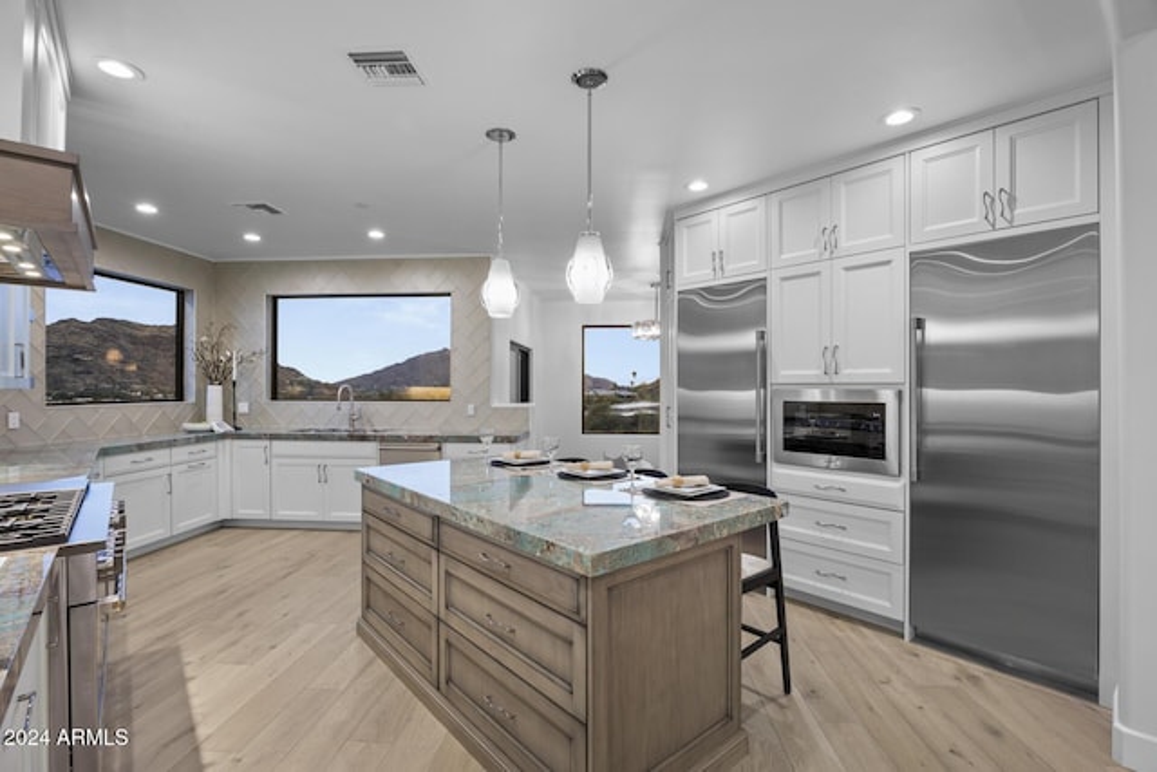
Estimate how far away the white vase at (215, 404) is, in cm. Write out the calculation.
Opposite edges: (214, 384), (214, 423)
Physical size ≈ 36.0 cm
Size in pixels = 423 − 384 = 39 px
Focal length ≈ 580 px
Depth = focal length × physical size ÷ size in pixels = 580 × 36.0 ÷ 39 = 535.4 cm
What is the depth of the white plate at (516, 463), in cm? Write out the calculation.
Opposite edges: (489, 462), (550, 463)
Physical size ≈ 30.2 cm
Size in pixels = √((550 − 489)² + (463 − 462)²) = 61 px
Depth = focal length × physical size ÷ size in pixels = 580 × 30.2 ÷ 61 = 287.1 cm
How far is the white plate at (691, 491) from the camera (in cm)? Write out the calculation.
Opposite edges: (645, 491), (728, 492)
Physical size ≈ 29.8 cm
Size in pixels = √((728 − 645)² + (492 − 491)²) = 83 px
Depth = focal length × physical size ÷ size in pixels = 580 × 29.8 ÷ 83 = 208.2 cm
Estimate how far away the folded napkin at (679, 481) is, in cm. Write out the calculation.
Opposite edges: (656, 482), (710, 481)
Physical size ≈ 20.4 cm
Size in pixels = √((710 − 656)² + (482 − 481)²) = 54 px
Depth = focal length × physical size ÷ size in pixels = 580 × 20.4 ÷ 54 = 219.1 cm
